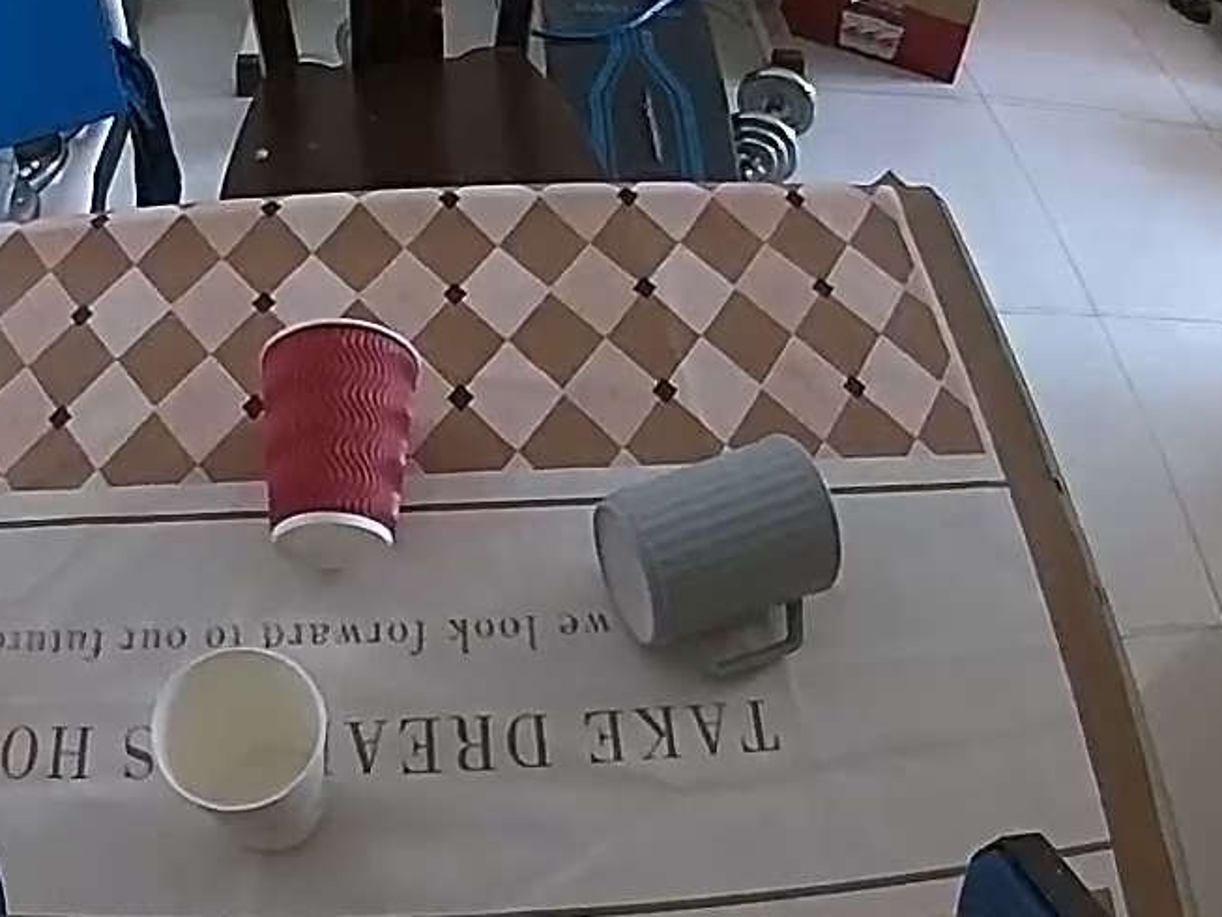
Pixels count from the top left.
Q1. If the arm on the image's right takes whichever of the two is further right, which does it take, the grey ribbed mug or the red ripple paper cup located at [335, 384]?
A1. the grey ribbed mug

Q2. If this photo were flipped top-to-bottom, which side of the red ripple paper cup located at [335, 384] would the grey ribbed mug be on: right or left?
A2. right

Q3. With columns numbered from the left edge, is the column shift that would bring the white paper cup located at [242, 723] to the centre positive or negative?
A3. positive

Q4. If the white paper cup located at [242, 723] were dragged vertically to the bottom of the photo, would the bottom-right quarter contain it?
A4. no

